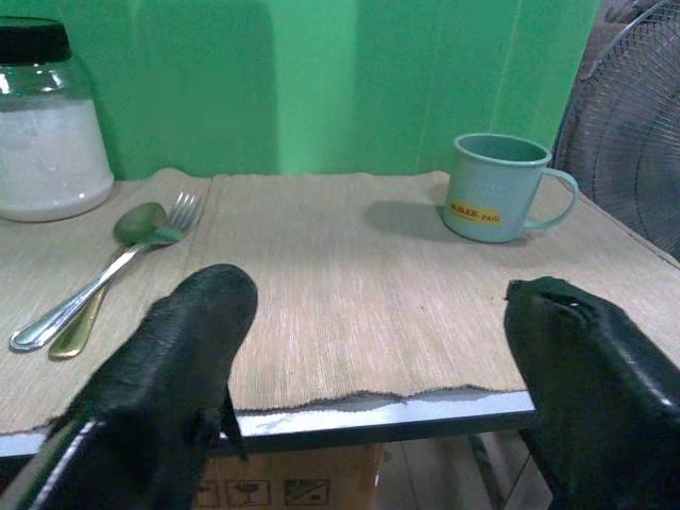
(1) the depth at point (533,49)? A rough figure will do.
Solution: About 47 cm
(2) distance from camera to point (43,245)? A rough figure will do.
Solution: About 37 cm
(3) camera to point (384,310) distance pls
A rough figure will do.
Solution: About 31 cm
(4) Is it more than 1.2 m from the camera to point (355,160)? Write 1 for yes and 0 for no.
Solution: 0
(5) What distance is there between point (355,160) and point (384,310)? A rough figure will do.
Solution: About 26 cm
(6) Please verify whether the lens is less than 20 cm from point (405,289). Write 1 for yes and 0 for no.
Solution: 0
